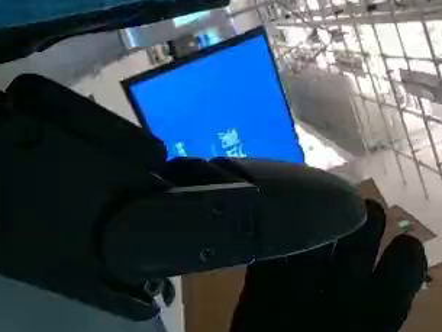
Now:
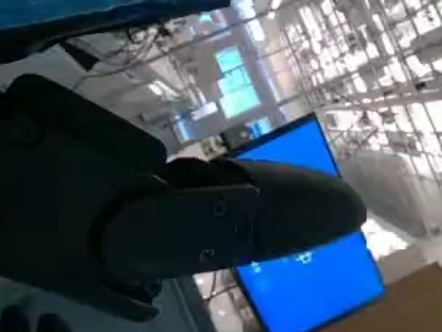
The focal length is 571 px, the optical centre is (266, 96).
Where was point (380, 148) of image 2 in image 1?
[327, 67]
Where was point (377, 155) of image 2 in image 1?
[323, 74]
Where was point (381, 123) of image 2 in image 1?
[330, 42]
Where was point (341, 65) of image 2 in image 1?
out of view
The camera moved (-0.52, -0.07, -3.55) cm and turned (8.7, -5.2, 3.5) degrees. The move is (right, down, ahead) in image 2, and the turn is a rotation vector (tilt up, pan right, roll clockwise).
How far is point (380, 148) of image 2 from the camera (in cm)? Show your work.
Same point in image 1: (327, 67)
Lens distortion: small
Without the rotation = (327, 67) rotated by (-8.7, 5.2, -3.5) degrees = (381, 149)
Parallax in x = 381 - 380 = 1 px, too small to triangulate
Estimated depth ≈ 627.2 cm
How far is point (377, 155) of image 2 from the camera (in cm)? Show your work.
Same point in image 1: (323, 74)
Lens distortion: small
Without the rotation = (323, 74) rotated by (-8.7, 5.2, -3.5) degrees = (378, 156)
Parallax in x = 378 - 377 = 1 px, too small to triangulate
Estimated depth ≈ 625.4 cm
